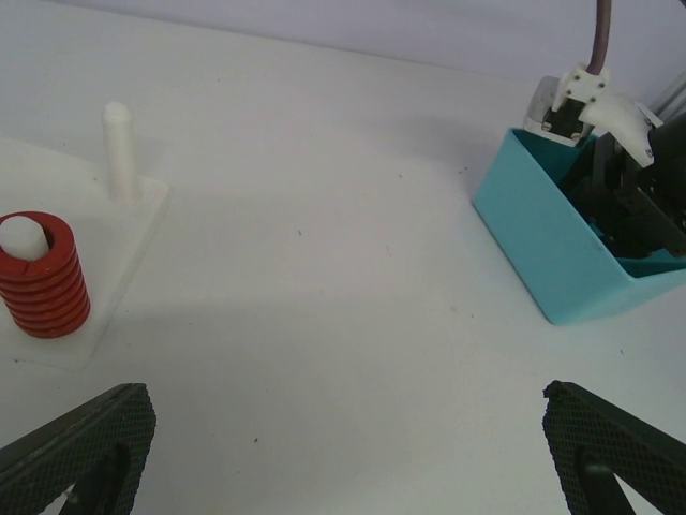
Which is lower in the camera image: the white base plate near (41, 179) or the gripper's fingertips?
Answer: The gripper's fingertips are lower in the camera image.
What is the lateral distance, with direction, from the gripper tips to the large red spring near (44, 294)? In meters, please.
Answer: Approximately 0.116 meters to the left.
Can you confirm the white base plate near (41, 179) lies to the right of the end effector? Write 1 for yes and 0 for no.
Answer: 0
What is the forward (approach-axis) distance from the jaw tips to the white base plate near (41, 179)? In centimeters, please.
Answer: Looks like 16.0 centimeters.
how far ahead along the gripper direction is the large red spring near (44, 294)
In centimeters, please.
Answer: 6.9 centimeters along the approach axis.
